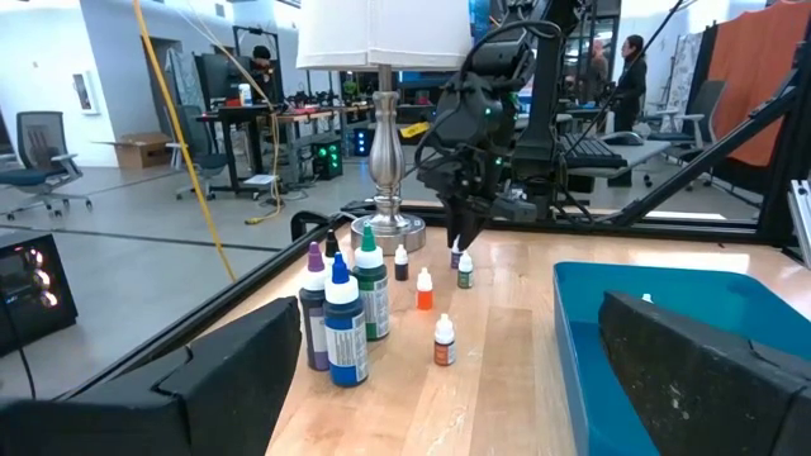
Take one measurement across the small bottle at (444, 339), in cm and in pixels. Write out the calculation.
Actual size ≈ 4.6 cm
Endpoints: (444, 314), (444, 365)
Apparent size = 365 - 314 = 51 px
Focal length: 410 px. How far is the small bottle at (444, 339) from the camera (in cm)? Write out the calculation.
Distance from the camera = focal length · actual size / apparent size = 410 · 4.6 / 51 = 37.0 cm
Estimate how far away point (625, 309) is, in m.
0.09
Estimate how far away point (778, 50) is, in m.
3.14
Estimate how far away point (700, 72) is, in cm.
363.8
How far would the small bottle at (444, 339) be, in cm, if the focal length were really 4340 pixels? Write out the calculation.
Distance from the camera = focal length · actual size / apparent size = 4340 · 4.6 / 51 = 391.5 cm
